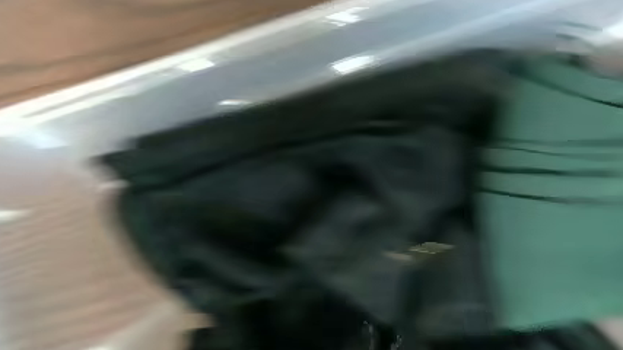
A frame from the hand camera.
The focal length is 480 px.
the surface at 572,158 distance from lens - 0.207 m.
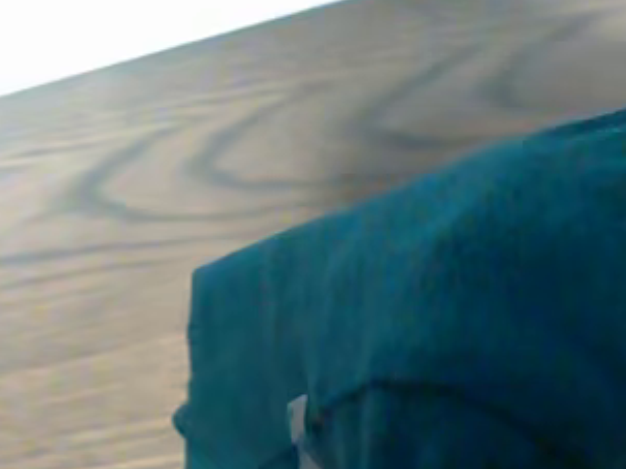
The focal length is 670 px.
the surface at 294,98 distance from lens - 0.470 m.
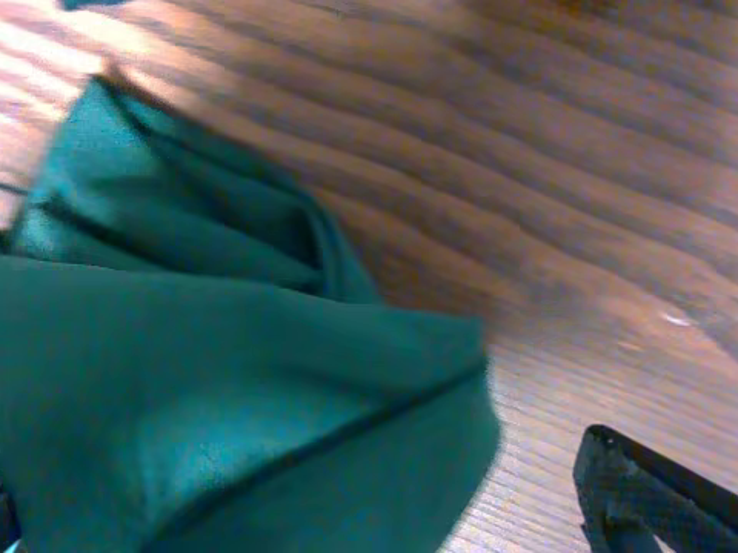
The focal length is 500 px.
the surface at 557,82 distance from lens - 0.124 m.
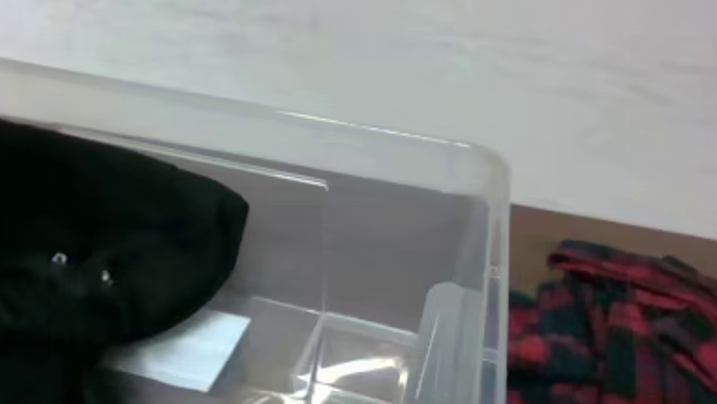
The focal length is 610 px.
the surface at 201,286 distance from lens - 0.350 m.
